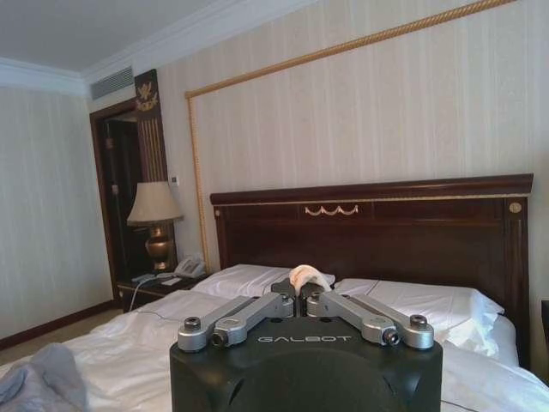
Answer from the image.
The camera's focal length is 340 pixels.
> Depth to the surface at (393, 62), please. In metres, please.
1.77 m.
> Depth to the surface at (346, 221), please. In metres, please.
1.97 m.
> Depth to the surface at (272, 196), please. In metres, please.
2.22 m.
